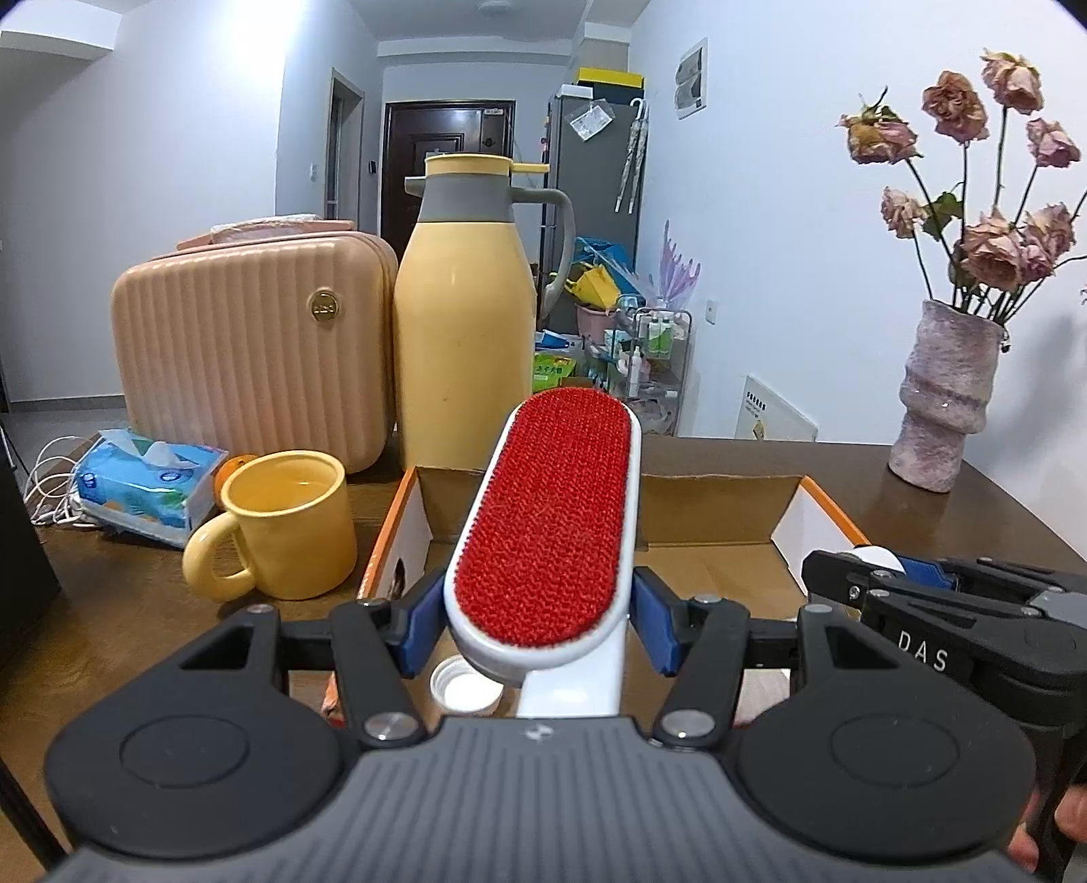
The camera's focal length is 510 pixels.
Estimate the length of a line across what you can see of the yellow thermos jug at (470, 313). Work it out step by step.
Actual size ≈ 13.3 cm
Opposite edges: (393, 305), (535, 320)
Apparent size = sqrt((535 - 393)^2 + (320 - 305)^2) = 143 px
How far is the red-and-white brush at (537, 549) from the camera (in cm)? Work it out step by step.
Actual size ≈ 5.0 cm
Opposite edges: (458, 541), (632, 559)
Apparent size = sqrt((632 - 458)^2 + (559 - 541)^2) = 175 px
Depth = focal length * actual size / apparent size = 510 * 5.0 / 175 = 14.6 cm
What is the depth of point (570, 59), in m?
3.50
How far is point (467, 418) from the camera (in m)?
0.47
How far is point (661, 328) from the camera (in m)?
1.90
